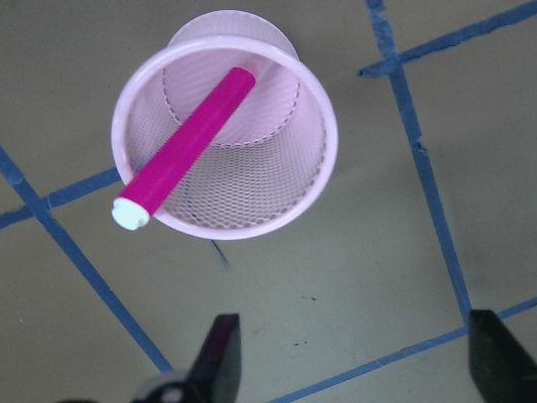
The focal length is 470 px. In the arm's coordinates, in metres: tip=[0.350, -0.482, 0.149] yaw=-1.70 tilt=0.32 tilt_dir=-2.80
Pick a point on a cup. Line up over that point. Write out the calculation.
Cup: at (321, 136)
Where the gripper would land: (299, 157)
Offset right in the image ≈ 0.002 m
Offset up in the image ≈ 0.044 m
Image right, in the arm's axes = (cos(yaw), sin(yaw)) = (cos(-1.70), sin(-1.70)) = (-0.129, -0.992)
Image up, in the arm's axes = (-sin(yaw), cos(yaw)) = (0.992, -0.129)
Move = offset right × image right + offset up × image up = 0.002 × (-0.129, -0.992) + 0.044 × (0.992, -0.129) = (0.043, -0.008) m
Target = tip + move = (0.350, -0.482) + (0.043, -0.008) = (0.393, -0.490) m
Length of the move = √(0.043² + (-0.008)²) = 0.044 m
Already lined up (within 0.02 m)? 0.044 ≥ 0.02, so no
